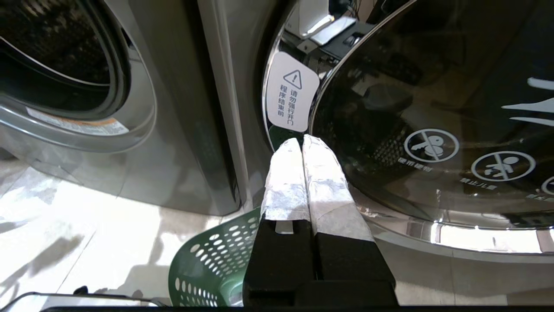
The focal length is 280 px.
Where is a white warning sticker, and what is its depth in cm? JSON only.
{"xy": [293, 80], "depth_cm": 28.4}
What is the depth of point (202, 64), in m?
0.385
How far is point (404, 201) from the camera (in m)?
0.409
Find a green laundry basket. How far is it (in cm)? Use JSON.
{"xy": [212, 257], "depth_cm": 59.0}
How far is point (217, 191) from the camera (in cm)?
69.6
